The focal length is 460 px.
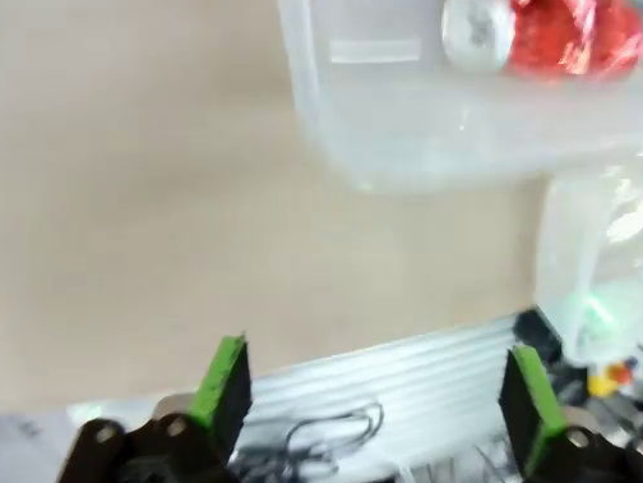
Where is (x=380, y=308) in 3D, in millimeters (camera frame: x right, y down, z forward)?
(59, 68, 460)

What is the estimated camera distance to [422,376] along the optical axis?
737mm

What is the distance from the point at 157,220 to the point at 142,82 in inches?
4.45

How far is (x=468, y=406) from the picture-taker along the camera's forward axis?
2.642 feet

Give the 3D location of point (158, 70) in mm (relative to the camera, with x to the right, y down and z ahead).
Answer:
(-122, -126, 314)

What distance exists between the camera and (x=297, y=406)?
697mm

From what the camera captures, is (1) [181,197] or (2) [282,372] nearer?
(1) [181,197]

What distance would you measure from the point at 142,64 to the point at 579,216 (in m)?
0.398

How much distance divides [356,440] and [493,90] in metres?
0.634

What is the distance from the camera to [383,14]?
1.085 ft

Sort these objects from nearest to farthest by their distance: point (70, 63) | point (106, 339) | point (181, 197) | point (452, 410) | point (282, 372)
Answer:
point (70, 63) → point (181, 197) → point (106, 339) → point (282, 372) → point (452, 410)

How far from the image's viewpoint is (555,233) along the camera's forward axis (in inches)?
17.67

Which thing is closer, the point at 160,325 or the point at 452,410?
the point at 160,325

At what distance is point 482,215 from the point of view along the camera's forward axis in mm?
437

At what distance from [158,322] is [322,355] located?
0.558ft

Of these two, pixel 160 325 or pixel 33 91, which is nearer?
pixel 33 91

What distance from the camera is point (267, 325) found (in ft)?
1.434

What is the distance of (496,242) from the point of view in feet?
1.498

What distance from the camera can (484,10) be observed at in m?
0.309

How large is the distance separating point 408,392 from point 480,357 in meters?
0.139

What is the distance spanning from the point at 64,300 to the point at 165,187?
0.488ft

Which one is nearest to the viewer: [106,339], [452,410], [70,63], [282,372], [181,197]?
[70,63]

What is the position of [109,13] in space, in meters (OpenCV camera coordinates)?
(-0.157, -0.165, 0.285)
